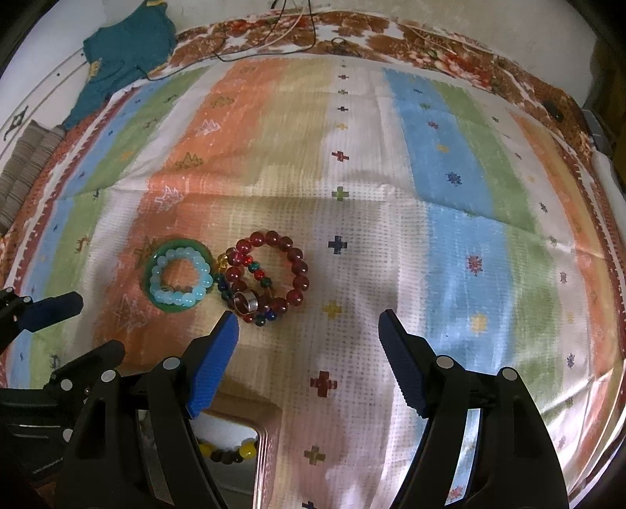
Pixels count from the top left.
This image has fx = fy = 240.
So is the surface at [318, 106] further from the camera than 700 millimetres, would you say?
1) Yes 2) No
2

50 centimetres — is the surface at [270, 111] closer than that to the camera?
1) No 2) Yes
2

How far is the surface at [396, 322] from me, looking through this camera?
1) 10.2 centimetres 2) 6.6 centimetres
1

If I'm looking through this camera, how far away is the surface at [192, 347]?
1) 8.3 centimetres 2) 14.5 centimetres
1

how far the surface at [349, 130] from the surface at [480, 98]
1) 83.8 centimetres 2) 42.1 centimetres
2

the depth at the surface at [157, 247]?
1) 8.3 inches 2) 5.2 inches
1

